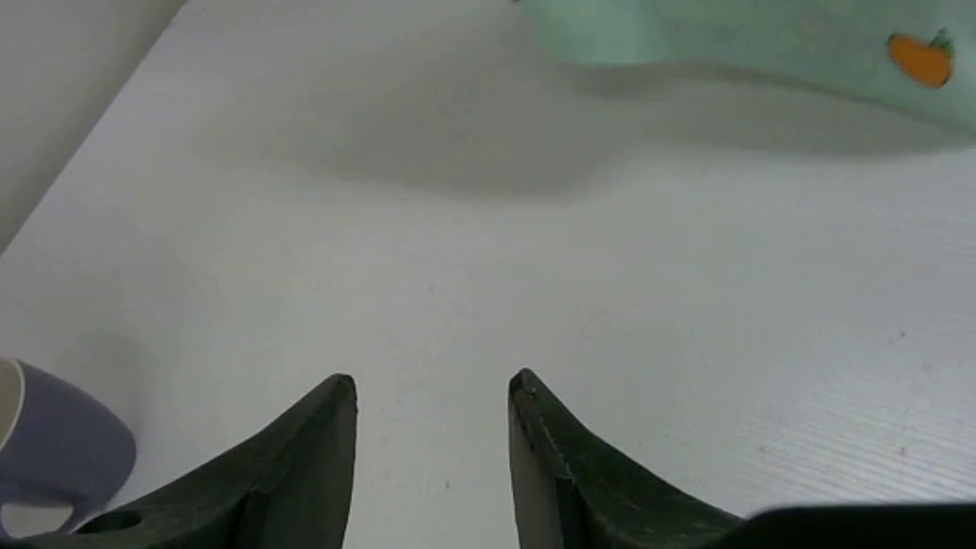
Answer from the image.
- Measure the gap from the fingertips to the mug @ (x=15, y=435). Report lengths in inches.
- 13.7 in from the fingertips.
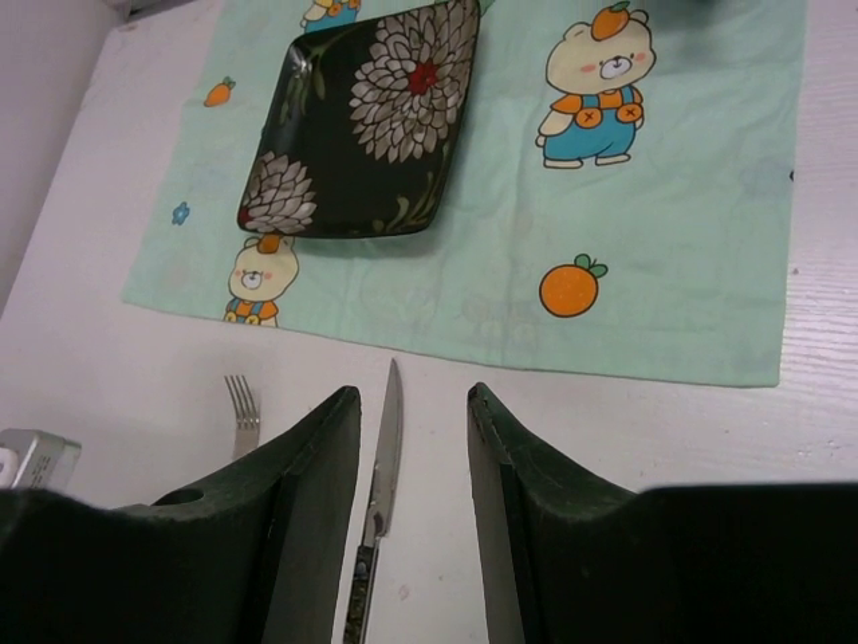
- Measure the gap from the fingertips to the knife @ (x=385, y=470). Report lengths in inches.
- 8.2 in from the fingertips.
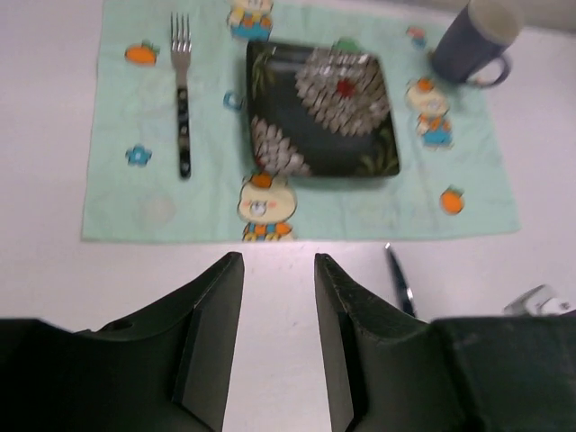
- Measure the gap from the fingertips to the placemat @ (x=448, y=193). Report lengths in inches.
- 16.0 in from the fingertips.
